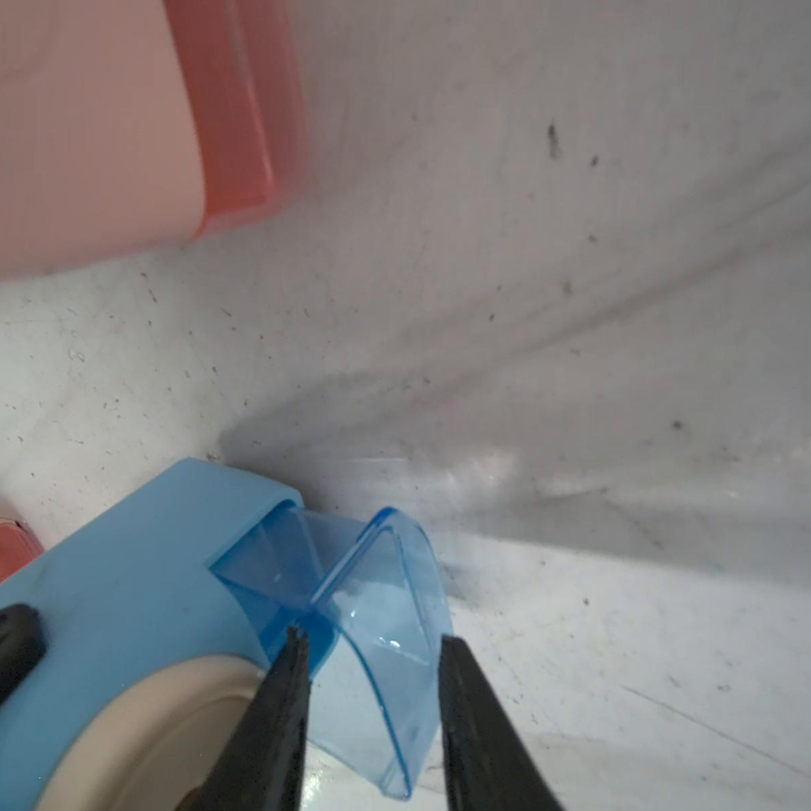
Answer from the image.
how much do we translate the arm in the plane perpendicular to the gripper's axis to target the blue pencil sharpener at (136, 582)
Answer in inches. I'd say 2 inches left and 0 inches up.
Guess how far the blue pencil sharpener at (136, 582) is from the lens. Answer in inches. Depth: 4 inches.
